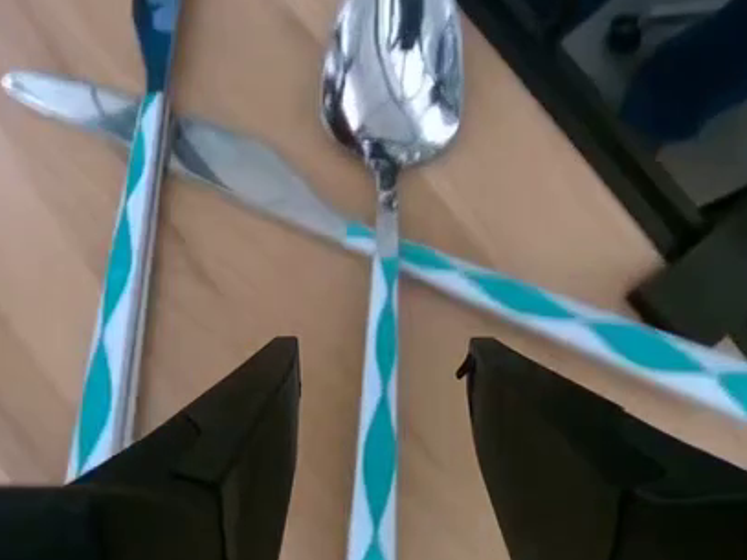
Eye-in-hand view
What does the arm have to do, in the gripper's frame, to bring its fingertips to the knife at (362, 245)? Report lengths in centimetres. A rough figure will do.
left by 0 centimeters, then up by 0 centimeters, then forward by 6 centimeters

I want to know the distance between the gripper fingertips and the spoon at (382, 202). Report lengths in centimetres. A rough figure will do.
7 centimeters

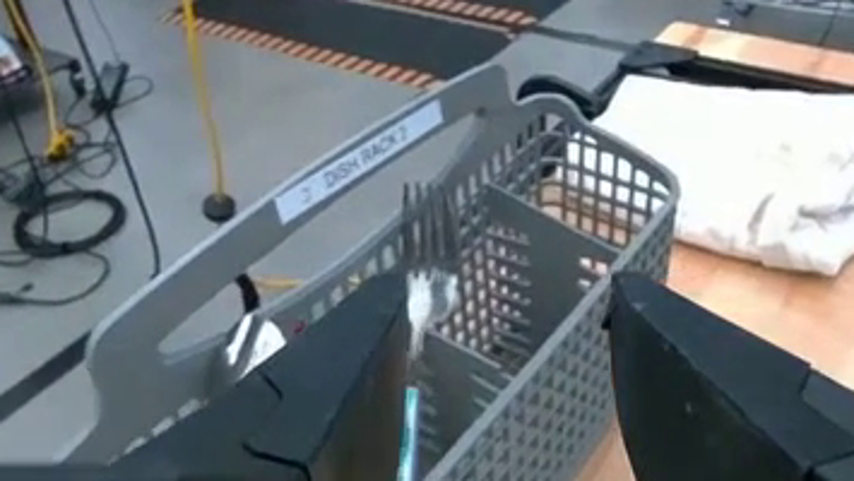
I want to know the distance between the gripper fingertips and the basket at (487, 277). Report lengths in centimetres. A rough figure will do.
34 centimeters

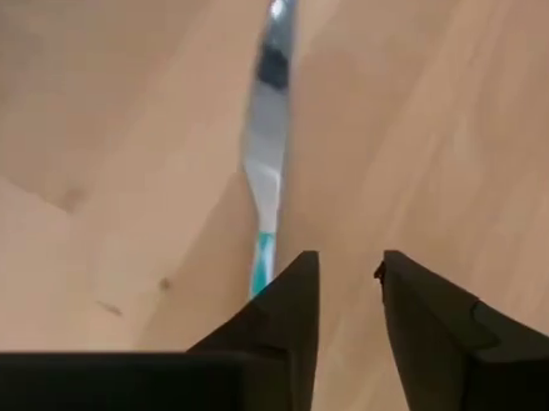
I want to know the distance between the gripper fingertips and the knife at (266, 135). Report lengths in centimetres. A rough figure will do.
8 centimeters

